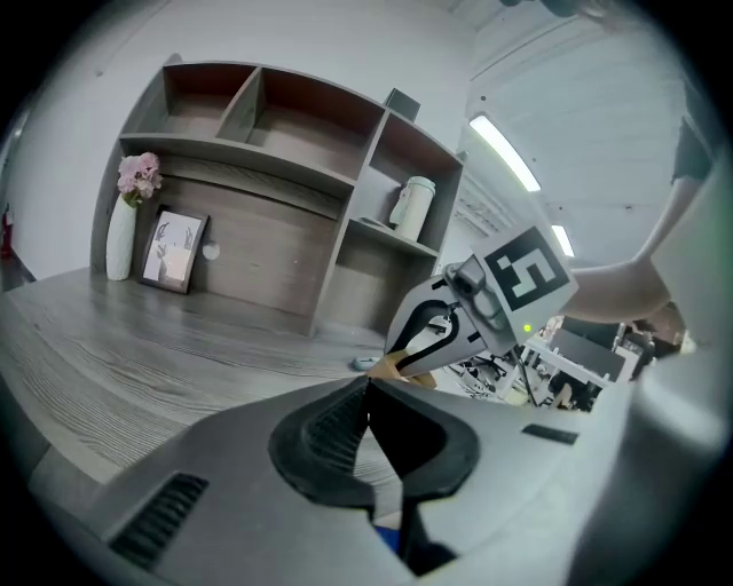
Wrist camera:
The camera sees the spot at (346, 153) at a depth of 0.394 m.
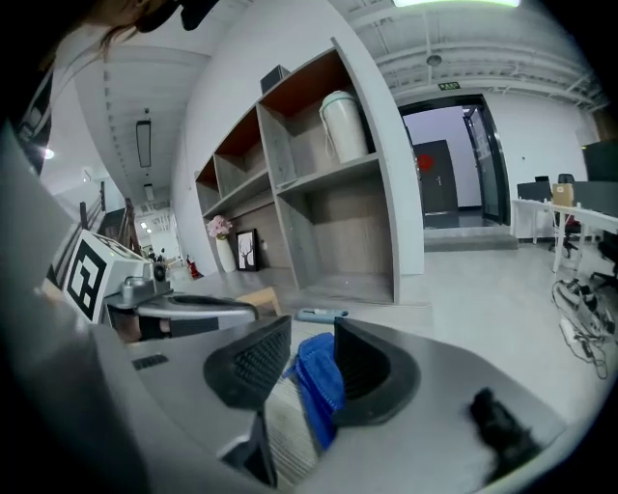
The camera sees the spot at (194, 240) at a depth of 1.795 m.
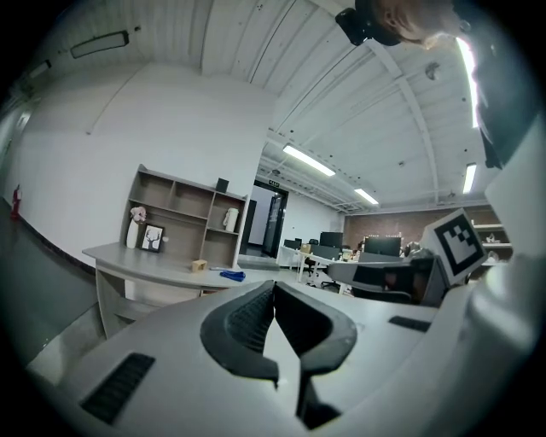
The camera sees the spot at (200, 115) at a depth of 0.972 m.
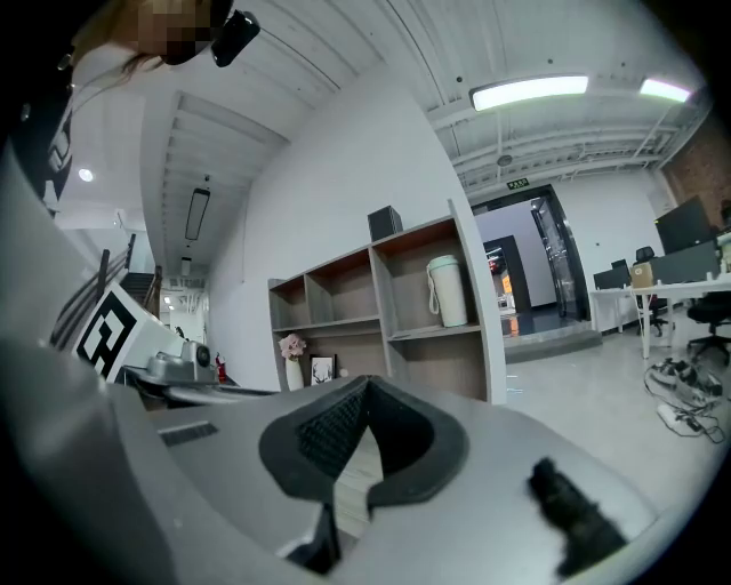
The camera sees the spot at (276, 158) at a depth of 1.347 m.
